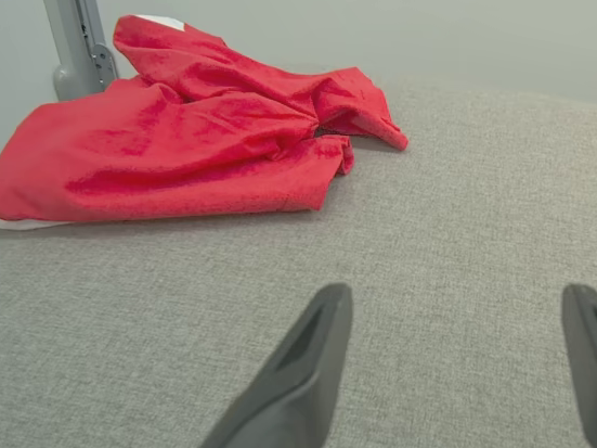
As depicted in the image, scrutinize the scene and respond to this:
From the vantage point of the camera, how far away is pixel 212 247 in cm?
28.5

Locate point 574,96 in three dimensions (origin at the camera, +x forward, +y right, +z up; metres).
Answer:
(0.740, 0.409, 0.197)

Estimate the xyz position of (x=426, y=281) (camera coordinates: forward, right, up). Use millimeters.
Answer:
(251, 62, -28)

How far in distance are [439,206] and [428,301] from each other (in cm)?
7.8

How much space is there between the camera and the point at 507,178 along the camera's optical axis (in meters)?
0.321

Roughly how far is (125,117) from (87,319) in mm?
120

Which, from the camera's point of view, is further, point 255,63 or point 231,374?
point 255,63

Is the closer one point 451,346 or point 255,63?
point 451,346

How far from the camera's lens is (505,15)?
72.5 cm

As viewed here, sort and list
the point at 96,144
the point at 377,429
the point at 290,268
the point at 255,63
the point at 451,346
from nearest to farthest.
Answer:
the point at 377,429 < the point at 451,346 < the point at 290,268 < the point at 96,144 < the point at 255,63

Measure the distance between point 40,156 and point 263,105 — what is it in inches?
4.66

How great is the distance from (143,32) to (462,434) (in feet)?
1.172

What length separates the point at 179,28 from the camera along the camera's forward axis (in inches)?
16.99

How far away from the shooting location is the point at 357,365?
0.218 m

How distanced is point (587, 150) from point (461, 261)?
0.174 metres

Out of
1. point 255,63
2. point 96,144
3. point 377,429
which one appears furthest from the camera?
point 255,63

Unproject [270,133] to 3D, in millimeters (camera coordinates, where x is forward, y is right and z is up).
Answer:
(323, -14, 51)

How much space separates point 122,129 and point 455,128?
0.220 m

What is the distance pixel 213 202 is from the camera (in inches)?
11.46

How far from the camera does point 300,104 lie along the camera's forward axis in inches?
13.82

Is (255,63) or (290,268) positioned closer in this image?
(290,268)

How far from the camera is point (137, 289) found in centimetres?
26.6

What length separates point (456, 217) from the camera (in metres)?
0.289
